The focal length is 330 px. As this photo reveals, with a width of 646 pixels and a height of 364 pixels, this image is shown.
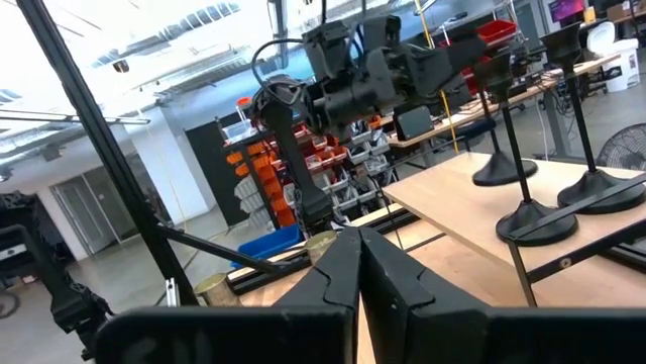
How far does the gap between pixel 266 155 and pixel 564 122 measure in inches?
102.43

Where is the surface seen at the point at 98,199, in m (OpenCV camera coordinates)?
(-3.246, 0.218, 4.652)

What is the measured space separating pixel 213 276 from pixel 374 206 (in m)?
1.910

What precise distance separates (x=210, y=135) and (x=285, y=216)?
2.289 m

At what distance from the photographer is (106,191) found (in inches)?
182.92

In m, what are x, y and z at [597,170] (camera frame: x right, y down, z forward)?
(0.271, -0.014, 0.321)

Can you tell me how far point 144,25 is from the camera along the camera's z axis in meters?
3.535

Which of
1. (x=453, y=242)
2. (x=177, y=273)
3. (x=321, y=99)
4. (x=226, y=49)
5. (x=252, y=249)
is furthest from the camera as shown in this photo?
(x=226, y=49)

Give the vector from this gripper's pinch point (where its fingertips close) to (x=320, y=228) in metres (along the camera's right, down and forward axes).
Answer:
(-0.020, 0.088, 0.690)

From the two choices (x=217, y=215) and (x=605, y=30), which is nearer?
(x=605, y=30)

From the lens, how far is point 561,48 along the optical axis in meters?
0.289

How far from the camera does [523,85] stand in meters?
2.493

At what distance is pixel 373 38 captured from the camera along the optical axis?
0.409m

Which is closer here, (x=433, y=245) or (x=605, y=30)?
(x=433, y=245)

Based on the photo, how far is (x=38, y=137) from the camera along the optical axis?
444.8cm

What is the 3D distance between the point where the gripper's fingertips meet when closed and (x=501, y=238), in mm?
275

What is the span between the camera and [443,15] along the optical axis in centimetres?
459.0

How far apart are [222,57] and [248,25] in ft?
2.389

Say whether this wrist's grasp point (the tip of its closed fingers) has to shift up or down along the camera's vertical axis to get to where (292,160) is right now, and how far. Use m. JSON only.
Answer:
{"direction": "up", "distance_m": 0.073}

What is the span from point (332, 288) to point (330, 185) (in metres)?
2.399

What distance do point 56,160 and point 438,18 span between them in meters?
5.721

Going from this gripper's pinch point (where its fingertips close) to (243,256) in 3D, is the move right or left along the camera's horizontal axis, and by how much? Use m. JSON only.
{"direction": "left", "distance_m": 0.210}

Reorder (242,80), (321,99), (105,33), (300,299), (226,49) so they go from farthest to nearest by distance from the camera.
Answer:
(242,80) → (226,49) → (105,33) → (321,99) → (300,299)

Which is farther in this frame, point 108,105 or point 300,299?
point 108,105

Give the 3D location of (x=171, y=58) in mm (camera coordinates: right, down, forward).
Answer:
(-2001, -1645, 4236)

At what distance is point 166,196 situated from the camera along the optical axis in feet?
15.771

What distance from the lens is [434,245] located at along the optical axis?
2.194 ft
